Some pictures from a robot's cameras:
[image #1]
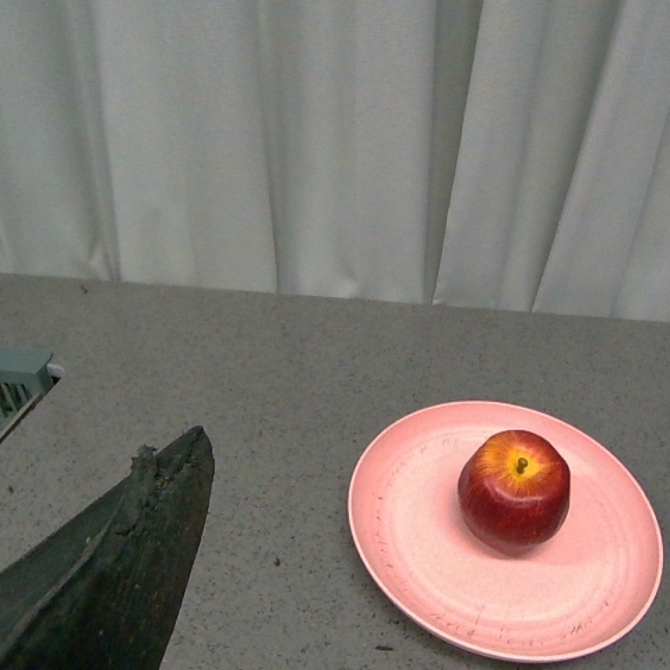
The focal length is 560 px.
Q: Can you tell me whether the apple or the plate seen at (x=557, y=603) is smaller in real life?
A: The apple.
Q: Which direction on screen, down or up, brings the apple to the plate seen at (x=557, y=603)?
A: Down.
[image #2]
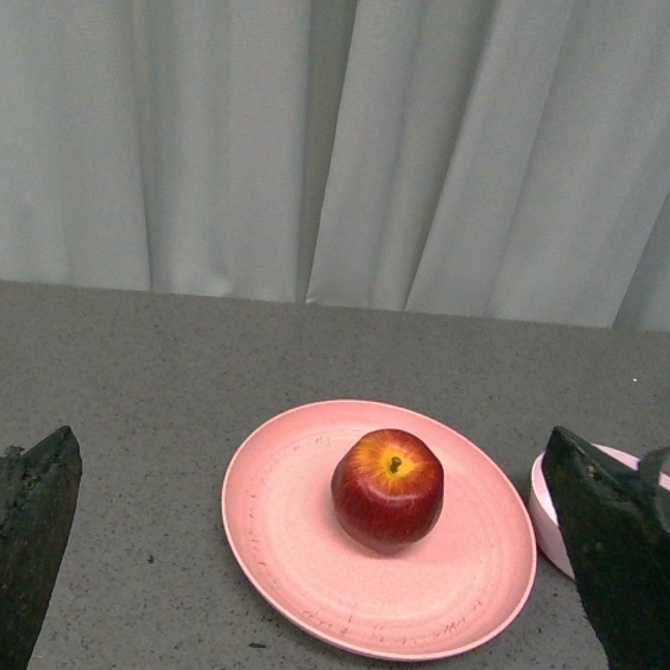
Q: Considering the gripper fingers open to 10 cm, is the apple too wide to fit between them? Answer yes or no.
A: No.
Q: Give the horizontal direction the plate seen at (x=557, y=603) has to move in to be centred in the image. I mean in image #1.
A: Left.
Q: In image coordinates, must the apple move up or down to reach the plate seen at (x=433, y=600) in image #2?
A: Down.
